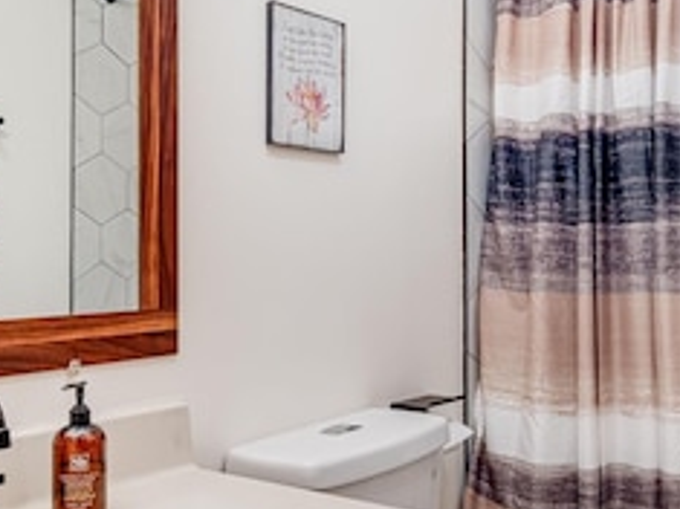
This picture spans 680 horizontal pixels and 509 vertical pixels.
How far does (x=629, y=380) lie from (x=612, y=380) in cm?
4

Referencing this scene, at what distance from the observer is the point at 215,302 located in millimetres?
1507

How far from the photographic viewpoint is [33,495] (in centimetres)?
121

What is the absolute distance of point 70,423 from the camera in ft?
3.86

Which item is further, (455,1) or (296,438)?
(455,1)

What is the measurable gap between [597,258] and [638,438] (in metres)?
0.41

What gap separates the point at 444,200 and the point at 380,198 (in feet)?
0.82

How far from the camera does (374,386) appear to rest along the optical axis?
1840mm

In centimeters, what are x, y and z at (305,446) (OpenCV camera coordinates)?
(-5, 32, 149)

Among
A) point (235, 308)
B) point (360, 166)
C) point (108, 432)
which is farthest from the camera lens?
point (360, 166)

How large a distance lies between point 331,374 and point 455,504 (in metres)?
0.58

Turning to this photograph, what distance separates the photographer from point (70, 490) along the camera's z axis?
1142 mm

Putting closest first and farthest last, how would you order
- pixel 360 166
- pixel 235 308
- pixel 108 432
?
pixel 108 432 < pixel 235 308 < pixel 360 166

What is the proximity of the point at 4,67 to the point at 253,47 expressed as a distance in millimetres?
461

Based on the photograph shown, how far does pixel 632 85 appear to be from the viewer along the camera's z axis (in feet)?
6.25

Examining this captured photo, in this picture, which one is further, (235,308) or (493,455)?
(493,455)

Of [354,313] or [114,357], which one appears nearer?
[114,357]

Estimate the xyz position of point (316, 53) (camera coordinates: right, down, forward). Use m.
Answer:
(-0.04, -0.39, 1.68)

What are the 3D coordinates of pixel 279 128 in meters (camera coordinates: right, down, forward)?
(-0.10, -0.23, 1.61)

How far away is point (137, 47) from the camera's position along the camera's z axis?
1.37 m

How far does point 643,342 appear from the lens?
6.16ft

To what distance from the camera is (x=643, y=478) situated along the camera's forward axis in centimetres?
188

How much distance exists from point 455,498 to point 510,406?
25 centimetres
